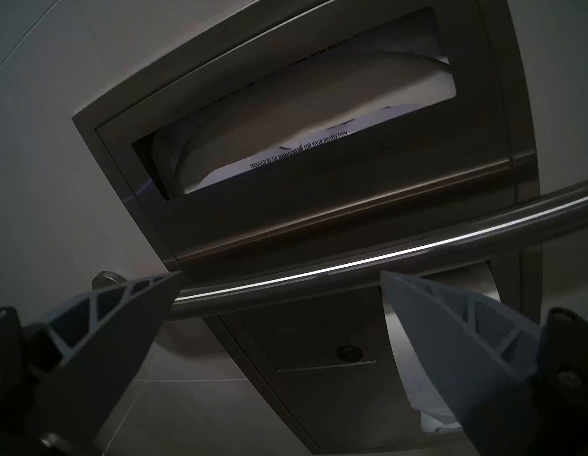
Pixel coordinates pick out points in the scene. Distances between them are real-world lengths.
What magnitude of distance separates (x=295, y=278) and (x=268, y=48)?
0.210 metres

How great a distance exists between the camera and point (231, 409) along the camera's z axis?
1.921 ft

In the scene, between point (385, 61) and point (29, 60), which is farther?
point (29, 60)

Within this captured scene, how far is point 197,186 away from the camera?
1.083ft

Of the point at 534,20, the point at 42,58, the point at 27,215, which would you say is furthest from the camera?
the point at 27,215

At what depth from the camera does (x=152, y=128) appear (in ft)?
0.947

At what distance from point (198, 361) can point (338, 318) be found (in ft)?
0.914

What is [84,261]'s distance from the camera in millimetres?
429

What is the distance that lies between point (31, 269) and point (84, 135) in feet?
1.149

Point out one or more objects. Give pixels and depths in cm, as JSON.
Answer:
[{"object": "toilet seat cover", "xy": [290, 106], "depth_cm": 28.0}, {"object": "grab bar", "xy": [444, 233], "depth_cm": 24.5}]

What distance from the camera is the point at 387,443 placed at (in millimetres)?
551

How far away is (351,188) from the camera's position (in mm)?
303

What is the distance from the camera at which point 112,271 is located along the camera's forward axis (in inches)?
16.83

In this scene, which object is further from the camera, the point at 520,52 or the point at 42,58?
the point at 42,58

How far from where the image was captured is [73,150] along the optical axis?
32.5 cm

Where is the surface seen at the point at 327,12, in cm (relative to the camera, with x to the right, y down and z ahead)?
(2.8, -17.1, 21.2)

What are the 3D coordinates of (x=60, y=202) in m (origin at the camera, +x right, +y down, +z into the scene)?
(-0.330, -0.031, 0.374)

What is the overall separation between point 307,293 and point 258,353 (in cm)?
22.5
